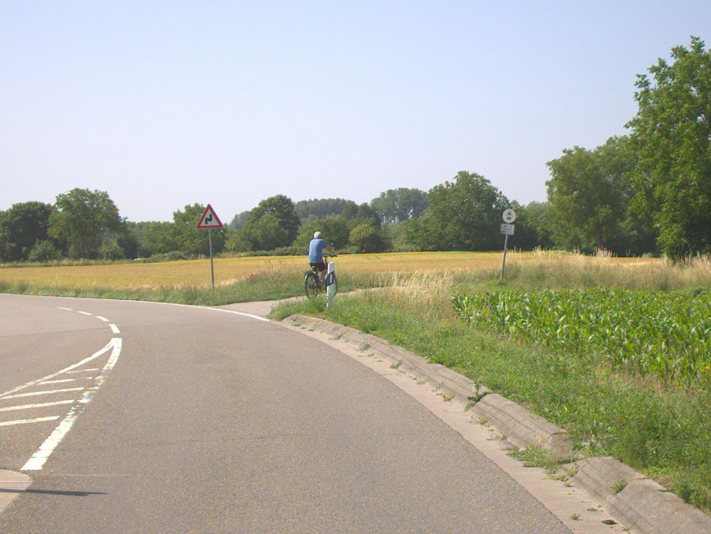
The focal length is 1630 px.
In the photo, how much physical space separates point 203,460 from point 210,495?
1.52m

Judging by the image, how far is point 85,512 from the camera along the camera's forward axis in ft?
29.5

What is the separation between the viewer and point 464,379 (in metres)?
16.4

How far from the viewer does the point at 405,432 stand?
42.3 feet

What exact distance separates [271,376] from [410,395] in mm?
2850

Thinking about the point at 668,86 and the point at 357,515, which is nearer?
the point at 357,515

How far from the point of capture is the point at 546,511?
9125 mm

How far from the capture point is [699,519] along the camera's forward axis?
8046mm

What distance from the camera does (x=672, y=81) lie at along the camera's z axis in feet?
235

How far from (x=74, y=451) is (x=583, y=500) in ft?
13.2

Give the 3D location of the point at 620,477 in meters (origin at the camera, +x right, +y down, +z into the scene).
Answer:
(1.57, 1.24, 9.63)

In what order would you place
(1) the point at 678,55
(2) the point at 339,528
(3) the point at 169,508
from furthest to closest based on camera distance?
(1) the point at 678,55, (3) the point at 169,508, (2) the point at 339,528

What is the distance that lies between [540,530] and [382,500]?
1.26 metres

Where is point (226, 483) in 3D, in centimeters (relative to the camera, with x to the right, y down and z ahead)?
(-79, 132, 1000)

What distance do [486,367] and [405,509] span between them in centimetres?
820

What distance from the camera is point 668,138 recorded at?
231 ft

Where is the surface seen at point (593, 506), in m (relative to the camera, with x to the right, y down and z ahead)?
(1.37, 1.36, 9.35)

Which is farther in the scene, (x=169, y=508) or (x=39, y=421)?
(x=39, y=421)

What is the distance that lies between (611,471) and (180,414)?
5.34 metres

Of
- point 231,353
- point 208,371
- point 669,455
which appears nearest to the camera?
point 669,455

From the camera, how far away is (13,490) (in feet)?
32.3

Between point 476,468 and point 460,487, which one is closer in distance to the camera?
point 460,487

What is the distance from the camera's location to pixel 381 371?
18.9m
